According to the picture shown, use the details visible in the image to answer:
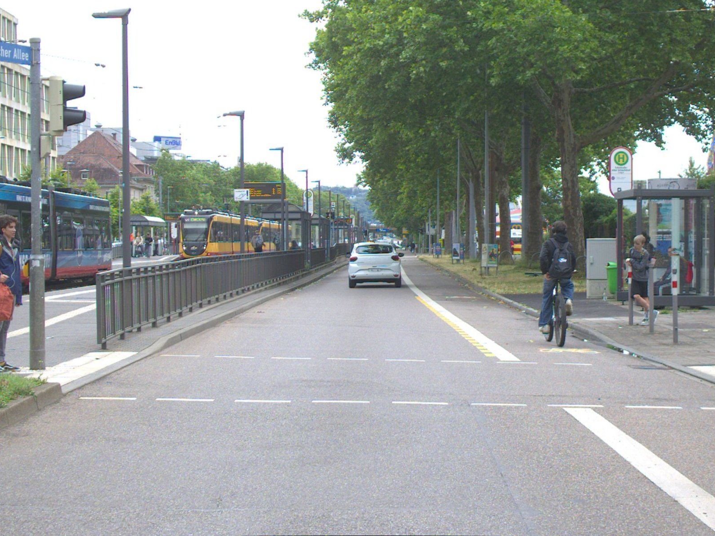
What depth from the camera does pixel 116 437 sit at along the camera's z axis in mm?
11401

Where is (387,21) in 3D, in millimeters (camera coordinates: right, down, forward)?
(921, -7555, 47157)

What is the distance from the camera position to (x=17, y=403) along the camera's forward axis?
12.1 meters

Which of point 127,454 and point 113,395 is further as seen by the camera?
point 113,395

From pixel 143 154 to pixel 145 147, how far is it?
138mm

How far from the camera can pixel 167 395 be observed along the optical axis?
14.2 meters

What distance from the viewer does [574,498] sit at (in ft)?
29.9

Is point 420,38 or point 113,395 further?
point 420,38

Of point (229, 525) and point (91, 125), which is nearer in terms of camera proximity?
point (229, 525)

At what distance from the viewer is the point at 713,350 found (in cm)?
2140

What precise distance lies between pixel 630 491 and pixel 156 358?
965 centimetres

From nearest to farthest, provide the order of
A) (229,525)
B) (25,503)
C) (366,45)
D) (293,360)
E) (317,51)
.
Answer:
(229,525) < (25,503) < (293,360) < (366,45) < (317,51)

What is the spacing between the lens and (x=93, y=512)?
27.5 feet

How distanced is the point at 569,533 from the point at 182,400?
6.46m

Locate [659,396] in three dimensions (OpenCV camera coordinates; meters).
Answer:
(2.95, 1.24, 14.95)

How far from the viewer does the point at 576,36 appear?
40839 mm

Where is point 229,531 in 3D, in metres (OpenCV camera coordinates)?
(-0.66, 1.35, 7.90)

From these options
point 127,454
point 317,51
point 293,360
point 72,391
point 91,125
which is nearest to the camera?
point 127,454

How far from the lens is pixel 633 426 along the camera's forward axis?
40.8 feet

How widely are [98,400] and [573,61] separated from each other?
96.8 ft

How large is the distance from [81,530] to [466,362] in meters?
11.3

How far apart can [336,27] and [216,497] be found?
4784 centimetres

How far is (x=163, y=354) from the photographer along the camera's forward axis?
18.6 metres
